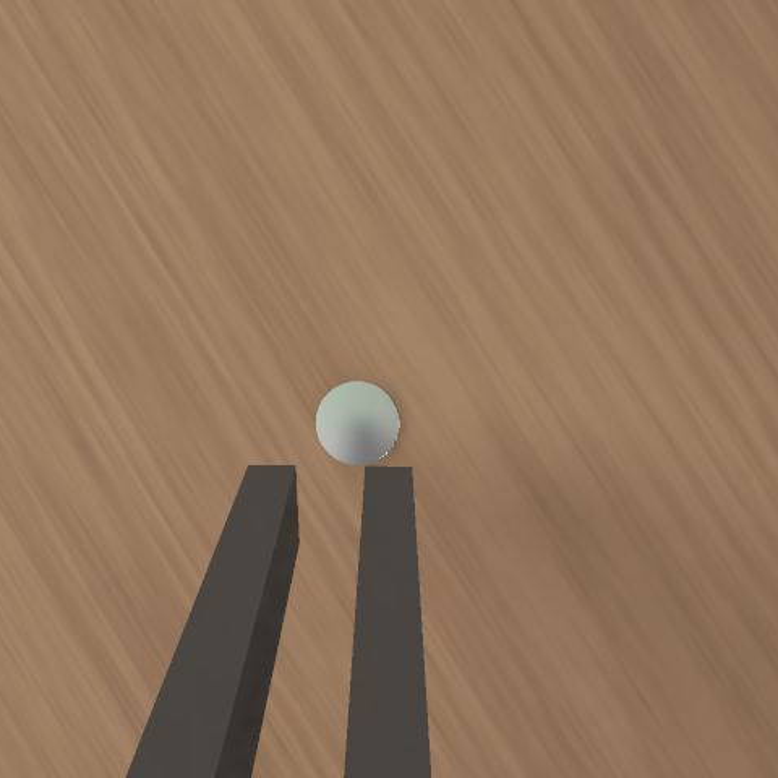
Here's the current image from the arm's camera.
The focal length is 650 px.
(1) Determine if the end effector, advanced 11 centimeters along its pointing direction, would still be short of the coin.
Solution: No.
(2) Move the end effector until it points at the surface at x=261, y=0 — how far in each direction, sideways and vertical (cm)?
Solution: 2.2 centimeters left, 9.5 centimeters up.
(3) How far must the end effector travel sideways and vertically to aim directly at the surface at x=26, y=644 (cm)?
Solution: 9.2 centimeters left, 7.0 centimeters down.
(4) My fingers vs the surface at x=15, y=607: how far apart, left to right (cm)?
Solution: 9.5 centimeters left.
